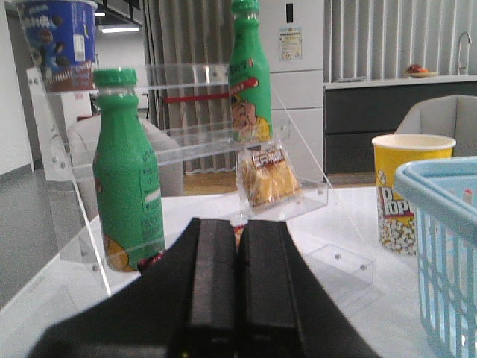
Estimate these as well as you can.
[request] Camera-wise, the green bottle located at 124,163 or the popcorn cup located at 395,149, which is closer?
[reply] the green bottle
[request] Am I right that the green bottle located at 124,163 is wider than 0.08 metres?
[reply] no
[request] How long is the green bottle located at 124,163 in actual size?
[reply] 0.202 metres
